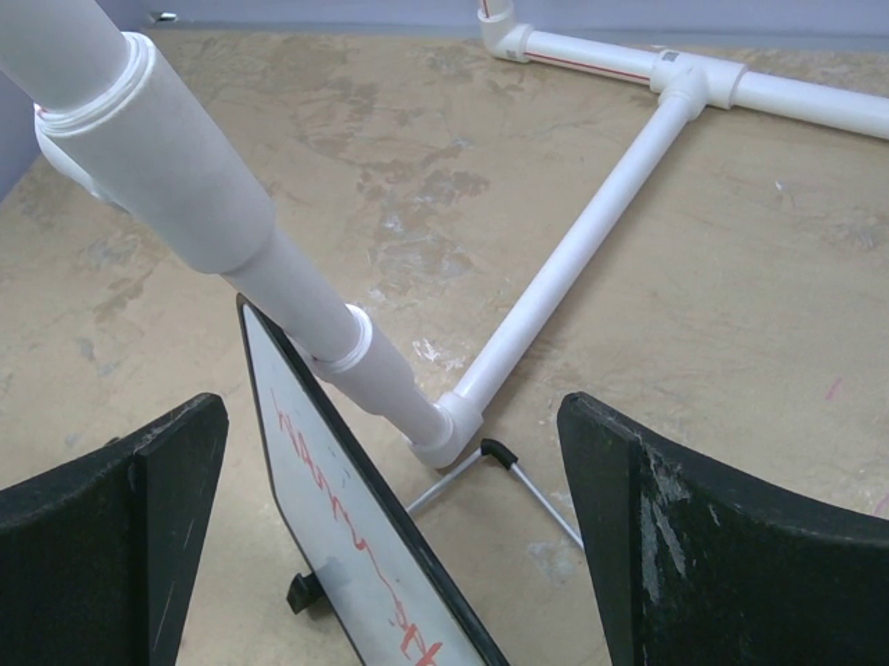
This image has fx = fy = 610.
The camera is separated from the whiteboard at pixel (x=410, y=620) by 22.0 cm.
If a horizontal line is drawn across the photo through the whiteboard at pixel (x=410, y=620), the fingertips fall above it.
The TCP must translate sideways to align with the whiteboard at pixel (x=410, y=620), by 0.6 cm right.
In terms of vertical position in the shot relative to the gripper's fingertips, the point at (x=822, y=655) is further down.
